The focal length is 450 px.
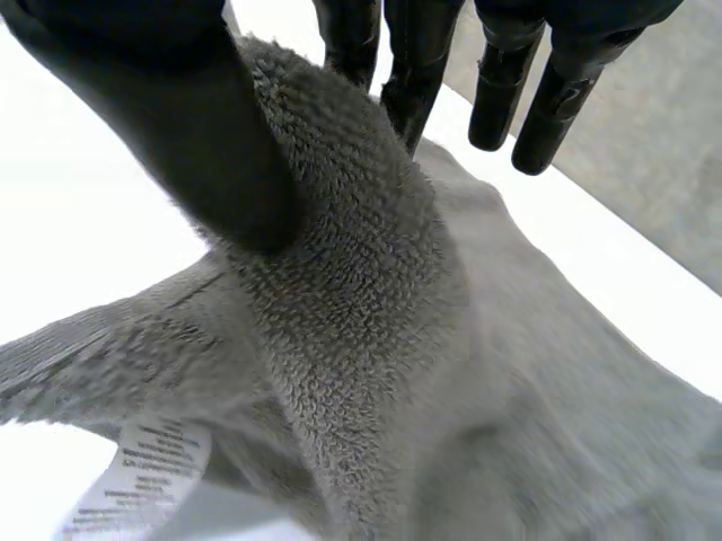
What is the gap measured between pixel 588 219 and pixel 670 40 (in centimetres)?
26.0

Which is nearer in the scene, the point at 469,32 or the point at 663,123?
the point at 663,123

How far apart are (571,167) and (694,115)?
173 mm

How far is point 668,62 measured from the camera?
588 mm

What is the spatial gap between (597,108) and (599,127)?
0.03 meters

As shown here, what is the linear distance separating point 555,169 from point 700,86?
0.683 ft

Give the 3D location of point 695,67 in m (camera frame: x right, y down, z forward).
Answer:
(0.433, -0.256, 0.564)

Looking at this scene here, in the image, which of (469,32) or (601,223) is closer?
(601,223)

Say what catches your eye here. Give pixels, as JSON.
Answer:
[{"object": "white care label", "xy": [137, 462]}, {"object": "towel", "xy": [371, 338]}]

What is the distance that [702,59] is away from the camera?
558 millimetres

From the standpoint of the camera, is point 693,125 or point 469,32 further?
point 469,32

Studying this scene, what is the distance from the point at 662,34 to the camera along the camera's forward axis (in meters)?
0.59

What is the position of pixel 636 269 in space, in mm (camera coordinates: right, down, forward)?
(337, 4, 532)

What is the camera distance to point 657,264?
22.00 inches

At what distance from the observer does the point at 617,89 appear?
2.114 ft

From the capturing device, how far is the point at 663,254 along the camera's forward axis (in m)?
0.59

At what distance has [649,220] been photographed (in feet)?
2.01

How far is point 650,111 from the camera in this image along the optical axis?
608mm
